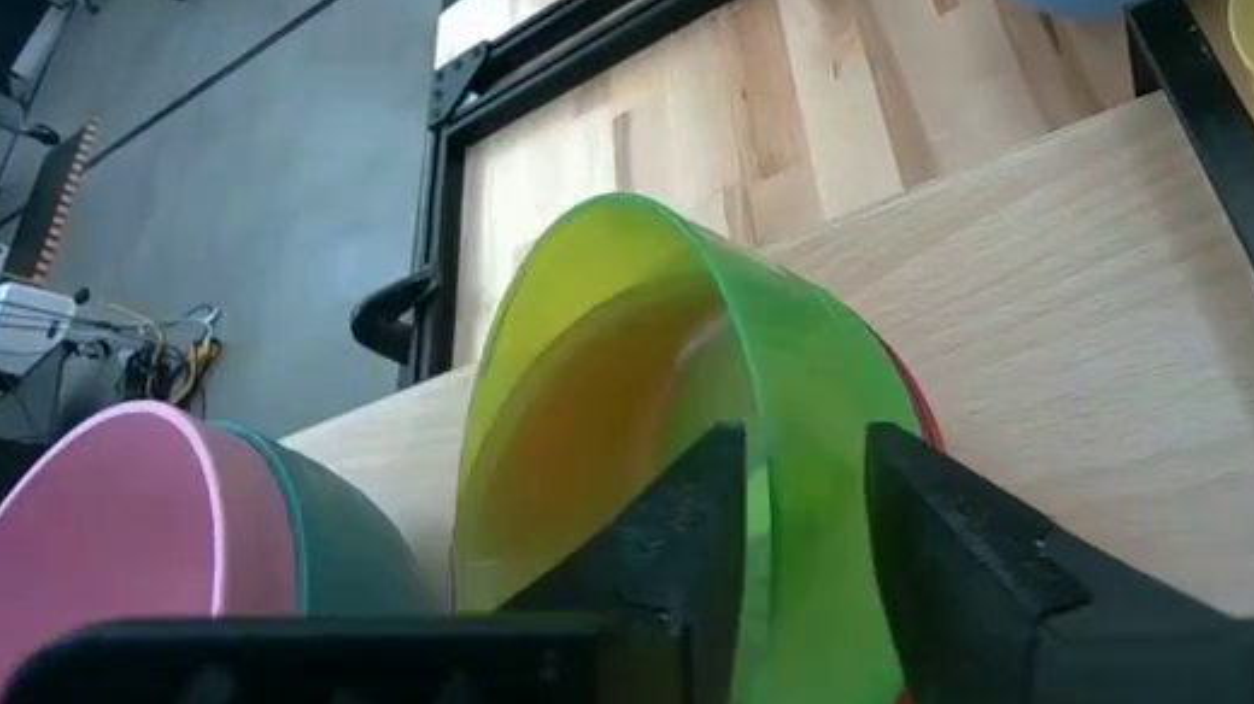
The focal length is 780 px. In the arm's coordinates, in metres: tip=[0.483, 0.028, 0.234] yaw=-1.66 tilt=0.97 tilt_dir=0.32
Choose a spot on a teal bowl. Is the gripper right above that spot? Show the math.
Teal bowl: pixel (321, 565)
Where the gripper would land: (1082, 639)
Offset right in the picture ≈ -0.135 m
Offset up in the picture ≈ 0.001 m
Picture right, in the arm's axes = (cos(yaw), sin(yaw)) = (cos(-1.66), sin(-1.66)) = (-0.089, -0.996)
Picture up, in the arm's axes = (-sin(yaw), cos(yaw)) = (0.996, -0.089)
Move = offset right × picture right + offset up × picture up = -0.135 × (-0.089, -0.996) + 0.001 × (0.996, -0.089) = (0.013, 0.134) m
Target = tip + move = (0.483, 0.028) + (0.013, 0.134) = (0.496, 0.162) m
Length of the move = √(0.013² + 0.134²) = 0.135 m
Lined up (within 0.02 m)? 0.135 ≥ 0.02, so no
